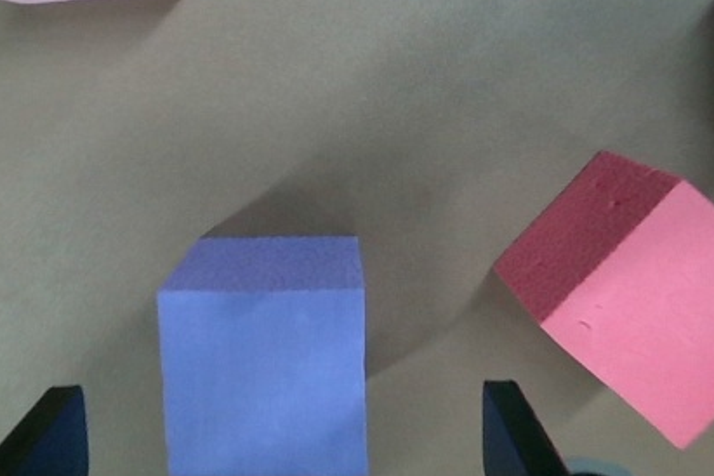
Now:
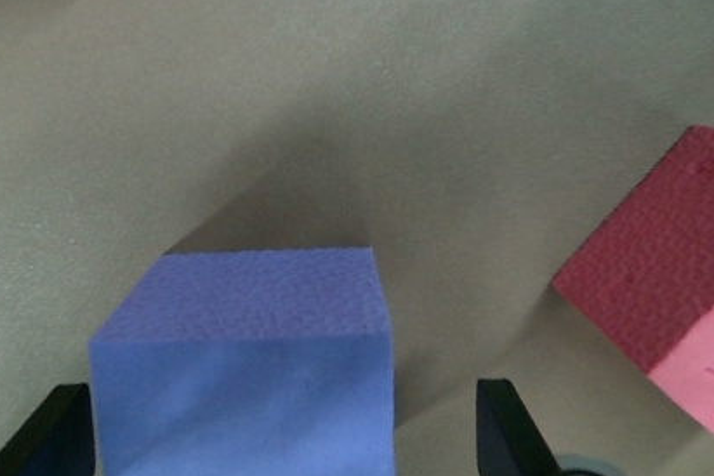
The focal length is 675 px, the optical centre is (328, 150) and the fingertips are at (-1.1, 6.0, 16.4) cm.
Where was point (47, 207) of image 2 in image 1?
[113, 200]
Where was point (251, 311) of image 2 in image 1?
[267, 276]
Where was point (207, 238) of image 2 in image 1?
[234, 227]
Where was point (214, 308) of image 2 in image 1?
[241, 273]
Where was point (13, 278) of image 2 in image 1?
[85, 253]
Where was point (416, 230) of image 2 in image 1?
[390, 224]
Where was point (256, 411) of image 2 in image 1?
[270, 343]
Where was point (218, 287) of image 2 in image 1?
[243, 260]
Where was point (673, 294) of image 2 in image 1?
[564, 272]
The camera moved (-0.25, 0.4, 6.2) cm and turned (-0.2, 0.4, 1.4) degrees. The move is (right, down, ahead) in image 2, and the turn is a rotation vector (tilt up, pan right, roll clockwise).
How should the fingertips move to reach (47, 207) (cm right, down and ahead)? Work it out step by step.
In image 1: (113, 200)
Lens distortion: small
With the camera's turn undone = (113, 200) rotated by (0.2, -0.4, -1.4) degrees = (109, 203)
Disparity in x = 109 - 47 = 62 px
Pixels from centre = 109 - 328 = -219 px
Depth = (focal length * move right - pixels from centre * move ahead) / disparity = (675 * (-0.25) - (-219) * 6.2) / 62 = (-168.75 - (-1357.8)) / 62 = 1189.05 / 62 = 19.2 cm
Right of the camera = (x - centre x) * depth / focal length = (47 - 328) * 19.2 / 675 = -8.0 cm
Down from the camera = (y - centre y) * depth / focal length = (207 - 150) * 19.2 / 675 = 1.6 cm
Offset = (right, down, depth) - fingertips = (-8.0, 1.6, 19.2) - (-1.1, 6.0, 16.4) = (-6.9, -4.4, 2.8) cm
Between the fingers? no
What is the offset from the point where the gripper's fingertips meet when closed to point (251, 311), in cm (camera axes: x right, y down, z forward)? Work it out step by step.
In image 1: (267, 276)
Lens distortion: small
With the camera's turn undone = (267, 276) rotated by (0.2, -0.4, -1.4) degrees = (265, 275)
Disparity in y = 275 - 311 = -36 px
Pixels from centre = 275 - 150 = 125 px
Depth = (focal length * move down - pixels from centre * move ahead) / disparity = (675 * 0.4 - 125 * 6.2) / (-36) = (270 - 775) / (-36) = -505 / (-36) = 14.0 cm
Right of the camera = (x - centre x) * depth / focal length = (251 - 328) * 14.0 / 675 = -1.6 cm
Down from the camera = (y - centre y) * depth / focal length = (311 - 150) * 14.0 / 675 = 3.3 cm
Offset = (right, down, depth) - fingertips = (-1.6, 3.3, 14.0) - (-1.1, 6.0, 16.4) = (-0.5, -2.7, -2.4) cm
Between the fingers? no
